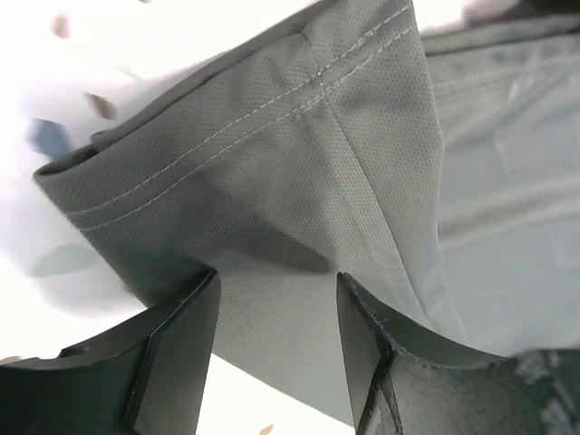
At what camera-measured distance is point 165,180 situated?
11.9cm

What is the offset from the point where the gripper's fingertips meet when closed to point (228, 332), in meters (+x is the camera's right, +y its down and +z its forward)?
(-0.024, 0.028, 0.019)

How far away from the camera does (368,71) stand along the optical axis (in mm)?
134

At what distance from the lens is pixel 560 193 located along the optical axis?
24.7 cm

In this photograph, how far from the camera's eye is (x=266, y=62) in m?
0.116

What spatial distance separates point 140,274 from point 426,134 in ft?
0.428

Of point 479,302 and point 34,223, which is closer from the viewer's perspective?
point 34,223

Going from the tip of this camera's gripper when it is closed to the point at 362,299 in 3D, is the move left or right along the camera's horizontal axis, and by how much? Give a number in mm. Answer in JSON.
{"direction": "right", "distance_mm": 29}

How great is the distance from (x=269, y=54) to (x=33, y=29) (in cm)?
6.4

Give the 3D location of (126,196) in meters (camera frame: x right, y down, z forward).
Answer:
(-0.056, -0.008, 0.115)

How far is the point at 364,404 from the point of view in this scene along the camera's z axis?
93 millimetres

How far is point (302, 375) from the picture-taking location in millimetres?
206

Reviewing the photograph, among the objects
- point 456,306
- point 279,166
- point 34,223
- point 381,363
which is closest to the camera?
point 381,363

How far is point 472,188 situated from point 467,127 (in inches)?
1.69

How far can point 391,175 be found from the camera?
0.157 m

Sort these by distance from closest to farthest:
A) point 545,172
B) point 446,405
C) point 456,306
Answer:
point 446,405, point 545,172, point 456,306

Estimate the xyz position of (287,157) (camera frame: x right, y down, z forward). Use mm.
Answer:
(-3, -24, 136)

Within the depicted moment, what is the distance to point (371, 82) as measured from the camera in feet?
0.446

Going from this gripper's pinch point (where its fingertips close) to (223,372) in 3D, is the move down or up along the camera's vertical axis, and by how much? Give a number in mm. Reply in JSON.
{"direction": "down", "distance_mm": 55}

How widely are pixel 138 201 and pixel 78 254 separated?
0.029m

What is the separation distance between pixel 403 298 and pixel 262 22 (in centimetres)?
16.4

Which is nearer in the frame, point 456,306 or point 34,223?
point 34,223

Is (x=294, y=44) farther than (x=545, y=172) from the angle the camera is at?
No

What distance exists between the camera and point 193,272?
14.4 centimetres

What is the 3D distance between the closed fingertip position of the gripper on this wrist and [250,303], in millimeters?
23

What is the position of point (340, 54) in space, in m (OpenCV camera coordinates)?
(0.016, -0.060, 0.127)

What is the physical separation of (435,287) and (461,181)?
7.3cm
